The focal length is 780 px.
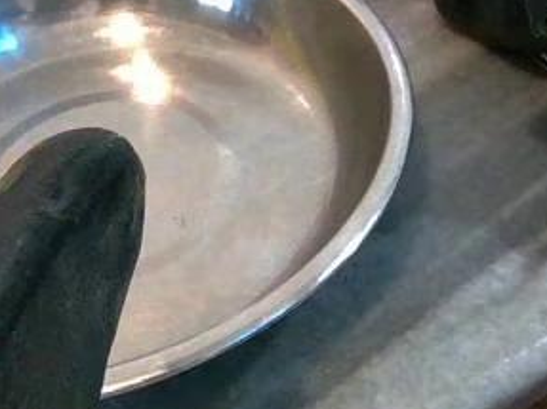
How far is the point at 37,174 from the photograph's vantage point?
0.278 ft

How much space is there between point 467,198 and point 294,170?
4.7cm

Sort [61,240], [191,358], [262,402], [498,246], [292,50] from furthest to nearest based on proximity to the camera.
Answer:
[292,50], [498,246], [262,402], [191,358], [61,240]

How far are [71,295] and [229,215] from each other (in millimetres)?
124

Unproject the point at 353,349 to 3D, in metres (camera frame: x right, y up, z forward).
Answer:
(0.018, -0.032, 0.177)

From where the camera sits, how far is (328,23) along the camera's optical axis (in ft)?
0.714

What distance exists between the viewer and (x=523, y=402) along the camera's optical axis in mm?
172

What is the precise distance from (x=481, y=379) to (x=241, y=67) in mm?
117

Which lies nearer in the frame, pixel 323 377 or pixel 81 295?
pixel 81 295

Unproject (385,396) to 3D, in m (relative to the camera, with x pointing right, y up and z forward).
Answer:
(0.025, -0.041, 0.169)

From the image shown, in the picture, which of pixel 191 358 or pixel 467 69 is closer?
pixel 191 358

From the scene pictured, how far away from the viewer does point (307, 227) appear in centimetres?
19.6

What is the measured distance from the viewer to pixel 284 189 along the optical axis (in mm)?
206

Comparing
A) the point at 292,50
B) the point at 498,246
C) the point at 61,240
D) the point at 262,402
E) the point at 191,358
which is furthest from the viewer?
the point at 292,50

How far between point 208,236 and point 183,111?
0.046 m

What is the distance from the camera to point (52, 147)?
0.091 m

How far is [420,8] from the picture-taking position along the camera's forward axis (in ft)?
0.845

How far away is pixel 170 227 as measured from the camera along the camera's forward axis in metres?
0.202

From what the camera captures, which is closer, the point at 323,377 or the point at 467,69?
the point at 323,377

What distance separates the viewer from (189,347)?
0.482ft

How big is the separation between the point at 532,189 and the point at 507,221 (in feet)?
0.044

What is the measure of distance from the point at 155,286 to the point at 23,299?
0.401 feet

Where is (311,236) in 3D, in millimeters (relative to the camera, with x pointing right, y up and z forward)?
(10, -8, 193)
